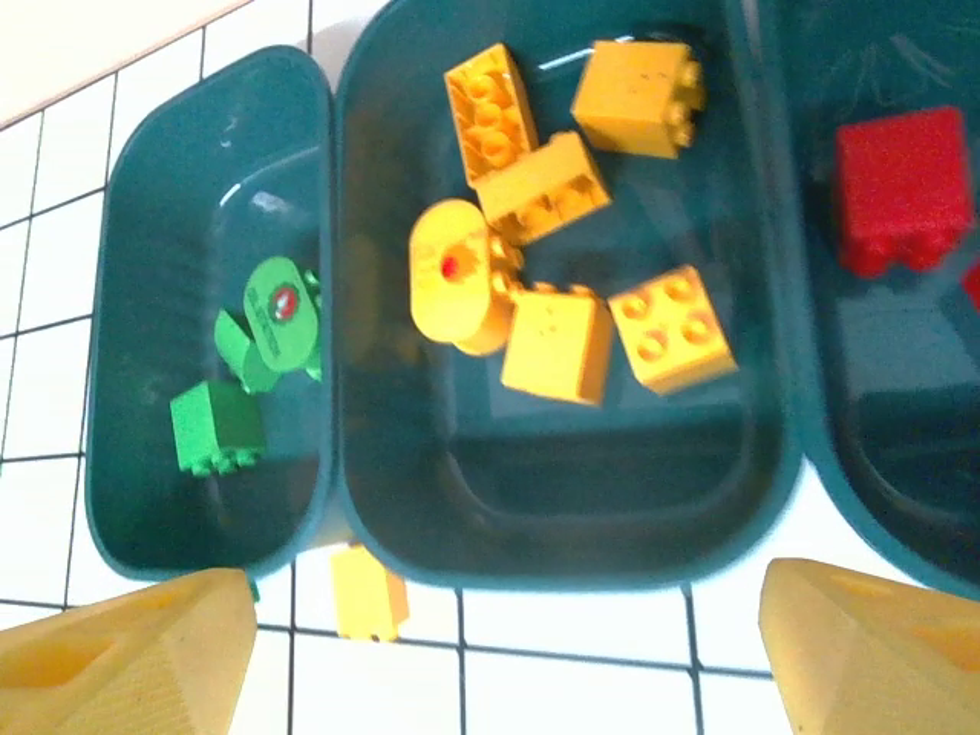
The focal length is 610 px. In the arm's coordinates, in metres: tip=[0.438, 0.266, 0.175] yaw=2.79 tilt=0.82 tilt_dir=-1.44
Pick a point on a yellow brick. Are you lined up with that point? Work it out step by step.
Yellow brick: pixel (668, 328)
Going straight down, the gripper lands at: (650, 559)
Offset right in the image ≈ 0.009 m
Offset up in the image ≈ 0.076 m
Image right, in the arm's axes = (cos(yaw), sin(yaw)) = (cos(2.79), sin(2.79)) = (-0.939, 0.344)
Image up, in the arm's axes = (-sin(yaw), cos(yaw)) = (-0.344, -0.939)
Move = offset right × image right + offset up × image up = 0.009 × (-0.939, 0.344) + 0.076 × (-0.344, -0.939) = (-0.035, -0.068) m
New position = tip + move = (0.438, 0.266) + (-0.035, -0.068) = (0.403, 0.198) m
Distance to move = √((-0.035)² + (-0.068)²) = 0.076 m
Lined up (within 0.02 m)? 0.076 ≥ 0.02, so no
